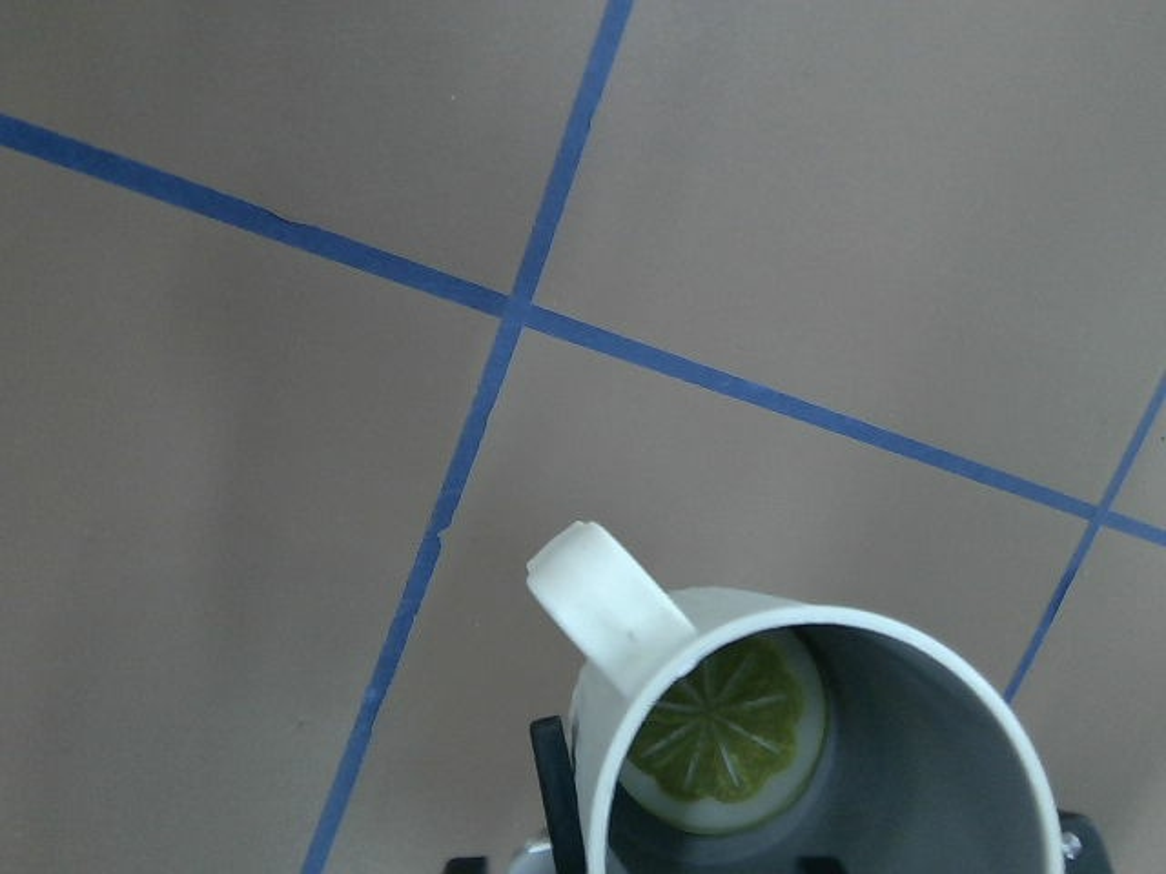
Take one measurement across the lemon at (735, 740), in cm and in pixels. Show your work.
True size ≈ 5.3 cm
Opposite edges: (660, 816), (813, 663)
Size in the image = √((813 - 660)² + (816 - 663)²) = 216 px
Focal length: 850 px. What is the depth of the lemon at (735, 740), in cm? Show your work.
Distance = focal length × true size / size in the image = 850 × 5.3 / 216 = 20.9 cm
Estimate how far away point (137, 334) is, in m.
0.307
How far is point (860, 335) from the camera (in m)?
0.414
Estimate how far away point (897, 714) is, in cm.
20.1
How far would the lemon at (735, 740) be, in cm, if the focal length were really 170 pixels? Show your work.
Distance = focal length × true size / size in the image = 170 × 5.3 / 216 = 4.2 cm
